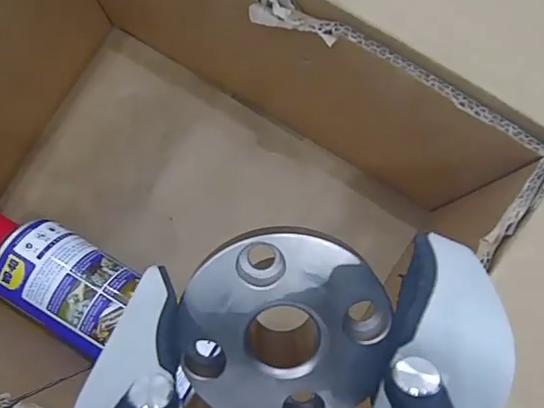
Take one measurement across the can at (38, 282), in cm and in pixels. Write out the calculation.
Real size ≈ 6.1 cm
Edges: (20, 311), (72, 231)
Size in the image = √((72 - 20)² + (311 - 231)²) = 95 px
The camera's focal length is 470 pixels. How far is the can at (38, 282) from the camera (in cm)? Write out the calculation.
Distance = focal length × real size / size in the image = 470 × 6.1 / 95 = 30.2 cm
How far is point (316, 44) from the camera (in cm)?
23.4
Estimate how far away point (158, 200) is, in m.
0.363
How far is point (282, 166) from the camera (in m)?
0.362
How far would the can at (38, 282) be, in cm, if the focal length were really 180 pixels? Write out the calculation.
Distance = focal length × real size / size in the image = 180 × 6.1 / 95 = 11.6 cm
